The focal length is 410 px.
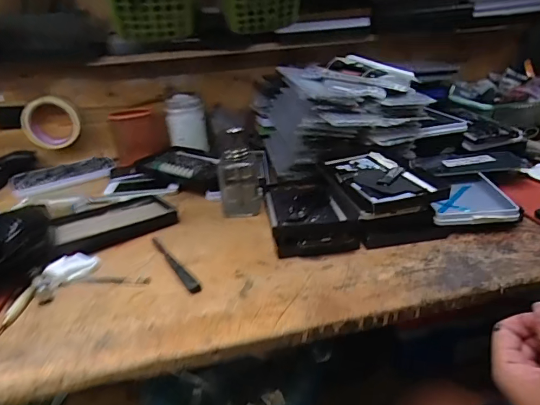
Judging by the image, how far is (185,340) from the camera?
379 millimetres

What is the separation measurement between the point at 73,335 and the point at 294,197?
1.032ft

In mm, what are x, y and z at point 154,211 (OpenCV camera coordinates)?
(-170, 14, 605)

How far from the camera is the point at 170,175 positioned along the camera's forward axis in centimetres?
66.2

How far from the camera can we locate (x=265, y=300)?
1.393 ft

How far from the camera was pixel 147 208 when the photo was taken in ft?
2.003

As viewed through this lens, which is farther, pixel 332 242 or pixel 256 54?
pixel 256 54

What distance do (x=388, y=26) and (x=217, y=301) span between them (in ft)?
1.899

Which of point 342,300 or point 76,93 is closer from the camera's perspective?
point 342,300

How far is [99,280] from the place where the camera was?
0.474m

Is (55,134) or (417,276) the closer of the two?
(417,276)

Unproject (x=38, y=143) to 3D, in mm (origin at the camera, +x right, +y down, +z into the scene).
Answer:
(-418, -107, 742)

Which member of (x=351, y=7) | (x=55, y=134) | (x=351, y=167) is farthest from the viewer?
(x=55, y=134)

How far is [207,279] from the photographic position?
0.461 metres

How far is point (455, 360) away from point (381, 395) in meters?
0.198

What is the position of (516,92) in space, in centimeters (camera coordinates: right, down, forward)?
(46.2, -20.7, 77.1)

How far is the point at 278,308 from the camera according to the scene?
0.412 meters

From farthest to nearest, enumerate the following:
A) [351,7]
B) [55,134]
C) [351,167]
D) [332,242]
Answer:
[55,134], [351,7], [351,167], [332,242]

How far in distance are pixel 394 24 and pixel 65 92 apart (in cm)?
59.8

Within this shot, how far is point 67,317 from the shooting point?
418 mm

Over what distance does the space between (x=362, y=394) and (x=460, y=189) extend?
62.5 centimetres

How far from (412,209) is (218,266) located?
23.8cm

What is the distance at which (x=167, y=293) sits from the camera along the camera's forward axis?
0.443 metres
